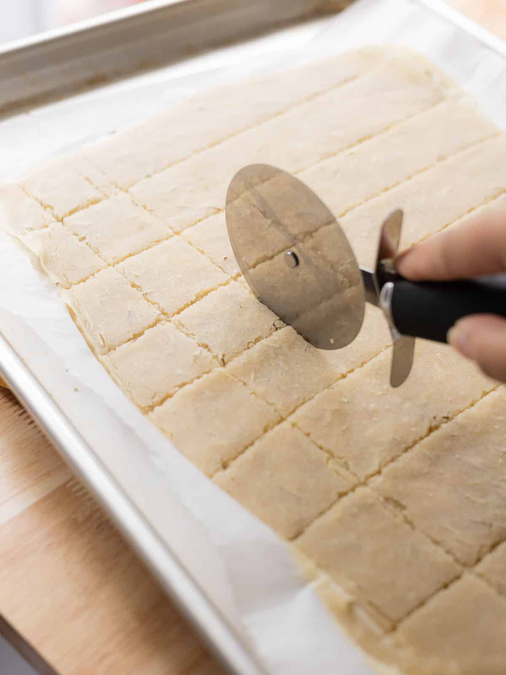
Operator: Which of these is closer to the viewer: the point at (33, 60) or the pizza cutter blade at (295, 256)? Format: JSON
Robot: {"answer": "pizza cutter blade at (295, 256)"}
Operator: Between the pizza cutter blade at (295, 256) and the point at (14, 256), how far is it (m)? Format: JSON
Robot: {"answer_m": 0.117}
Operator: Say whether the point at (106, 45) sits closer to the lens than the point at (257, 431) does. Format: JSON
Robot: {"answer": false}
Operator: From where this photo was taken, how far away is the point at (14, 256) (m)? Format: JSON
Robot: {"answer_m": 0.382}
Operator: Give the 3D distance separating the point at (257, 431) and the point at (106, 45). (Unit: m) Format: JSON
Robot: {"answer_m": 0.222}
